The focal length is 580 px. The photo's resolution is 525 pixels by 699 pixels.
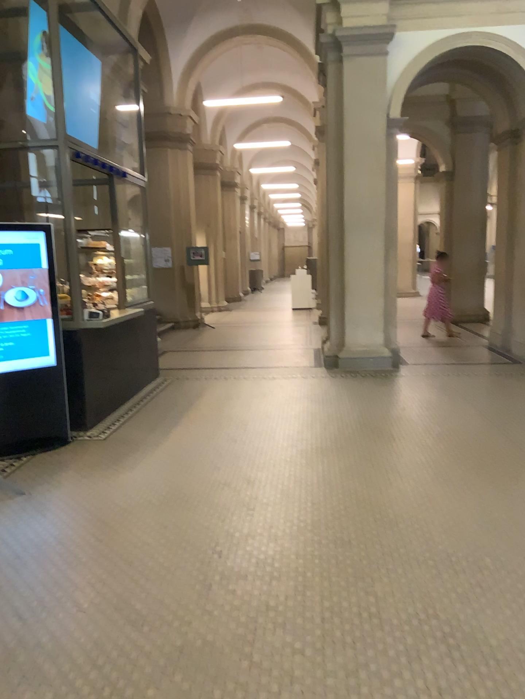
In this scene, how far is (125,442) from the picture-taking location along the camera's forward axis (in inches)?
191

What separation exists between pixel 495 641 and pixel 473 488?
5.00 feet

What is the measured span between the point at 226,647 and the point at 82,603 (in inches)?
28.8

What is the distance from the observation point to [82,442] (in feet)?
16.1

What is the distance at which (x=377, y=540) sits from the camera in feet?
10.0

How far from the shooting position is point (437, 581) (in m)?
2.66

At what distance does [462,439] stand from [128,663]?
10.5 feet

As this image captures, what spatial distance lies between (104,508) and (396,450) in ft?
7.11

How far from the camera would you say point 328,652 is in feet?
7.22

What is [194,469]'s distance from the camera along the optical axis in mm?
4176

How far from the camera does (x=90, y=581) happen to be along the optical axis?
9.00ft

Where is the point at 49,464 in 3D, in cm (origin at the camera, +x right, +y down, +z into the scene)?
(-161, 88, 439)

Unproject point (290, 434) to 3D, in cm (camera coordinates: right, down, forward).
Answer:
(22, 73, 491)

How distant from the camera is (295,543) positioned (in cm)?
305

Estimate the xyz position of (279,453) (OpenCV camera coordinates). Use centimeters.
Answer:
(12, 81, 447)

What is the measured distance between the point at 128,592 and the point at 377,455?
2241 mm

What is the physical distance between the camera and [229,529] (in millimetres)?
3229
